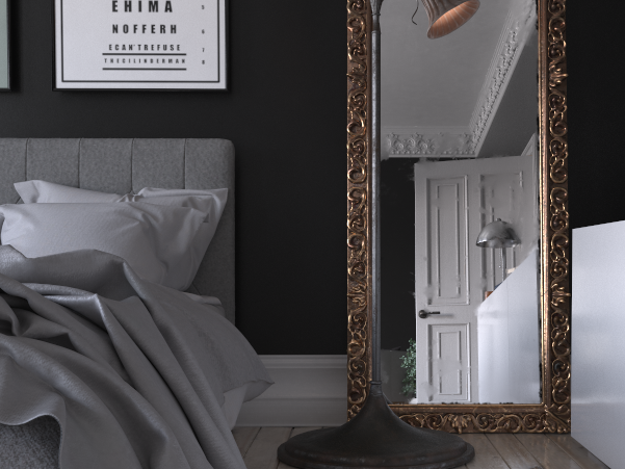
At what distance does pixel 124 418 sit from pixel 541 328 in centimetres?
269

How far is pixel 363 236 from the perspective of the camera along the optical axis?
4076 millimetres

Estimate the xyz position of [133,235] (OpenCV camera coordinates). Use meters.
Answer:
(-0.68, 0.01, 3.60)

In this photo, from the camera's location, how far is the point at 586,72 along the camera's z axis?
166 inches

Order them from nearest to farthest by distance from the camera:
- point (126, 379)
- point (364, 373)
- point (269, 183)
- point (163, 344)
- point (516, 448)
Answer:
point (126, 379)
point (163, 344)
point (516, 448)
point (364, 373)
point (269, 183)

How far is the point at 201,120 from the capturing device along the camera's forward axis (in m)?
4.29

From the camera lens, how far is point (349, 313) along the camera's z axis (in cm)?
404

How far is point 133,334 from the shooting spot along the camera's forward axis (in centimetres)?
190

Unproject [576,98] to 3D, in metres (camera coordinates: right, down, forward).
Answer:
(1.21, -0.62, 4.20)

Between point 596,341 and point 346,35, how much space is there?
6.07 ft

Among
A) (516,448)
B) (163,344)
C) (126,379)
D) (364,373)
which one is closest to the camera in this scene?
(126,379)

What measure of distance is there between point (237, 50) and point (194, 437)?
2.73 meters

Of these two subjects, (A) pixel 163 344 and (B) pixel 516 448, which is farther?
(B) pixel 516 448

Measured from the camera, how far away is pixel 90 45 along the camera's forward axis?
4.27 m

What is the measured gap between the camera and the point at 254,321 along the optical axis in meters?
4.25

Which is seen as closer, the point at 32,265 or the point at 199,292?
the point at 32,265

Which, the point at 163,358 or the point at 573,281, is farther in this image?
the point at 573,281

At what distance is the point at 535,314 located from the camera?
401 cm

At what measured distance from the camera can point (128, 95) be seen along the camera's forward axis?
170 inches

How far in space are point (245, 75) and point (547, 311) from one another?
1726 millimetres

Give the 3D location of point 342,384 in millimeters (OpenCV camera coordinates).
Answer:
(138, 687, 4196)

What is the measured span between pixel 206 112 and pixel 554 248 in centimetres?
169

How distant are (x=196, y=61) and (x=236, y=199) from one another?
25.0 inches
